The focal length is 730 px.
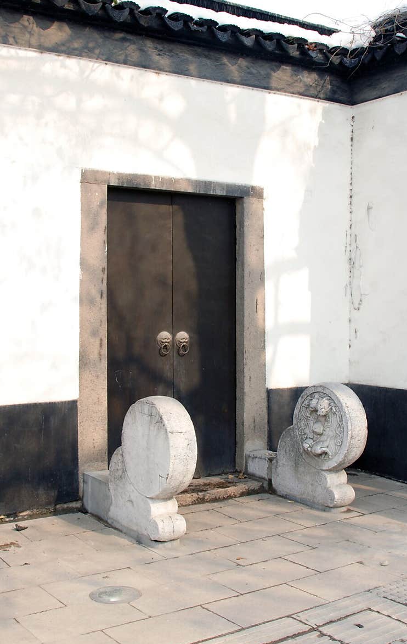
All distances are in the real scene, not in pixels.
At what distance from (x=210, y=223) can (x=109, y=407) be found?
1.88 m

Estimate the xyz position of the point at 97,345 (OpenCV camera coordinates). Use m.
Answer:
(-0.85, 0.19, 5.87)

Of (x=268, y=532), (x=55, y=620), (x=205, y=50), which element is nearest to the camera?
(x=55, y=620)

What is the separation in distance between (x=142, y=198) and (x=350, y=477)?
3254 millimetres

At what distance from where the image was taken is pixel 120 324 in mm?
6117

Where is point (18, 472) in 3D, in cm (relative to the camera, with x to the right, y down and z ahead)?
(-139, 114, 552)

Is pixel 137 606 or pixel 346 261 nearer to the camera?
pixel 137 606

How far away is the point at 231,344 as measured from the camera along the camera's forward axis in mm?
6716

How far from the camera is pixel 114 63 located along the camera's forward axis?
19.3ft

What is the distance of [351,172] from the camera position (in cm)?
738

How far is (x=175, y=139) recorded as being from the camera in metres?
6.21

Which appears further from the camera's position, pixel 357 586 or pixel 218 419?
pixel 218 419

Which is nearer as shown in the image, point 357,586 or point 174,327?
point 357,586

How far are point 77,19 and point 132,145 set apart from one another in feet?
3.38

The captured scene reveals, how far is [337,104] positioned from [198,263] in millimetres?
2258

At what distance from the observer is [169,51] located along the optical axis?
617 centimetres

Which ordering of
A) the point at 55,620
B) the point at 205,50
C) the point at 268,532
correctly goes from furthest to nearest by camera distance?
the point at 205,50 → the point at 268,532 → the point at 55,620

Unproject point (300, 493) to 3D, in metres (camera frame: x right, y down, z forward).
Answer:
(0.81, 1.42, 6.03)

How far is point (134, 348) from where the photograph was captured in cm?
618

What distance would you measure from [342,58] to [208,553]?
474 centimetres

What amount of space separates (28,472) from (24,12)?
345cm

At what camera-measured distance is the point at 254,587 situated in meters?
4.32

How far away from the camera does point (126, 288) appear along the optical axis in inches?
242
